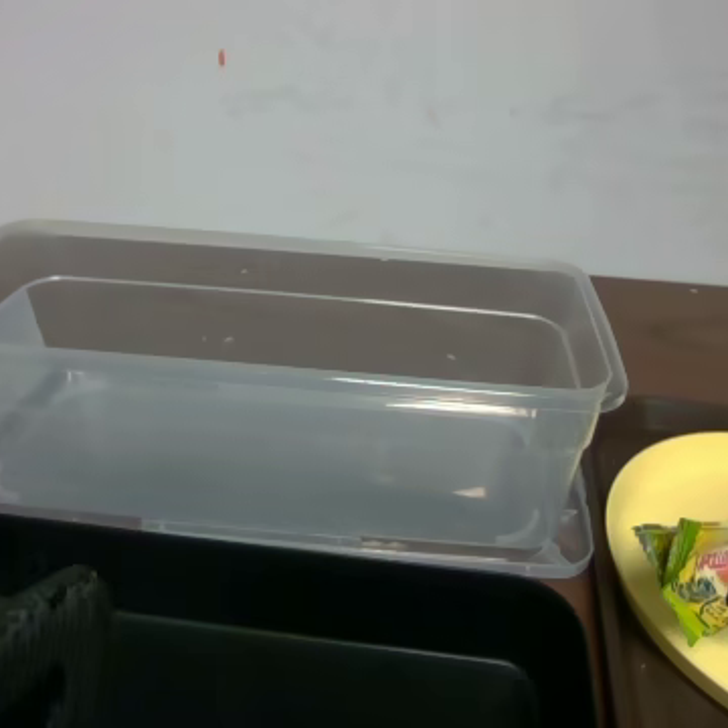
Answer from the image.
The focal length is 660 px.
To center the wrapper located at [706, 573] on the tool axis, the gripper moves 4.7 in to the right and 4.9 in down.
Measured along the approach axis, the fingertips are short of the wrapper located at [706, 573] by 5.3 in.
